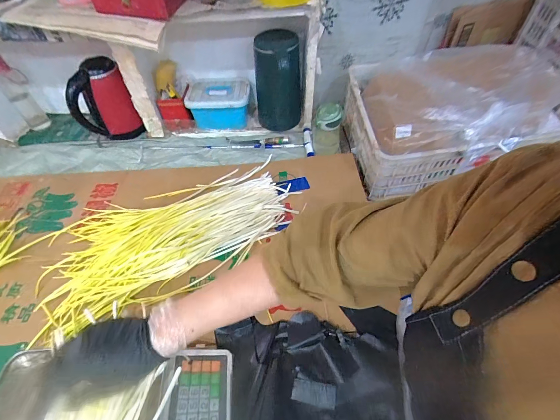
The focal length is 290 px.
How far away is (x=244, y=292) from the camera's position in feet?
1.164

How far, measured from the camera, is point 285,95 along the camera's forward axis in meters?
0.873

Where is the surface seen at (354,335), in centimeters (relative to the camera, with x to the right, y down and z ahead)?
(14.3, 24.0, 54.7)

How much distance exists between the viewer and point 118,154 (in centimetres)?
90.3

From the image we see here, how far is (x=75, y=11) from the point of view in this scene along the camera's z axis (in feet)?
2.070

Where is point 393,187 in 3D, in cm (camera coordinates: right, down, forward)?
(32.7, -6.3, 81.8)

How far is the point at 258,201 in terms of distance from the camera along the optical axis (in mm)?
726

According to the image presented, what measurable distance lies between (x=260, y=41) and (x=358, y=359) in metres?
0.771

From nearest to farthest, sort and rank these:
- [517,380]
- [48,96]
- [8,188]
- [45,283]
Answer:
[517,380]
[45,283]
[8,188]
[48,96]

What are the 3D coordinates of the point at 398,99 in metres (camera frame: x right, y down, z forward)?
(0.335, -0.314, 0.808)

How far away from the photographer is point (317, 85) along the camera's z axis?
1005 mm

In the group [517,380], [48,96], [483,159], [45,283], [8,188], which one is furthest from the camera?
[48,96]

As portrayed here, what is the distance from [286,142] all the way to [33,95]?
877 mm

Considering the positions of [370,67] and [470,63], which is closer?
[470,63]

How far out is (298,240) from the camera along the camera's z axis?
0.357 meters

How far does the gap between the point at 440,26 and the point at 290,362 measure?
1.175 metres

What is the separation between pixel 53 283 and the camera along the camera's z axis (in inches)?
24.31

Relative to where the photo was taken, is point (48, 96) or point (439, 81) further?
point (48, 96)

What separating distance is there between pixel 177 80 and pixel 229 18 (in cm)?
36.2

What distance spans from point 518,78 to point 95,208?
3.809 feet

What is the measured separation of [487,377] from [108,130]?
1071 mm

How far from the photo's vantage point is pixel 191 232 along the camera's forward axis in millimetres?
680

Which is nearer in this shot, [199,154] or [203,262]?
[203,262]
